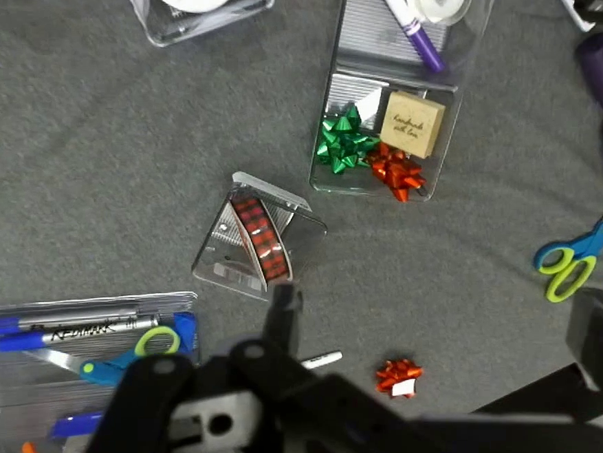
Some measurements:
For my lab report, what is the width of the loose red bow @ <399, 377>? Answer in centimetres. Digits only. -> 5
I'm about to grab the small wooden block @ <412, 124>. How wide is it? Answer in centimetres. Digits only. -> 6
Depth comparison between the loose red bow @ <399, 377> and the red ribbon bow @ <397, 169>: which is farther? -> loose red bow
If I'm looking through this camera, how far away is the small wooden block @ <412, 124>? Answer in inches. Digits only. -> 19
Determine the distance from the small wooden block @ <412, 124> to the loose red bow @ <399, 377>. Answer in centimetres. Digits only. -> 34
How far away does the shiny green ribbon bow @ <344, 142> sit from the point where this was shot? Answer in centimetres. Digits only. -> 51
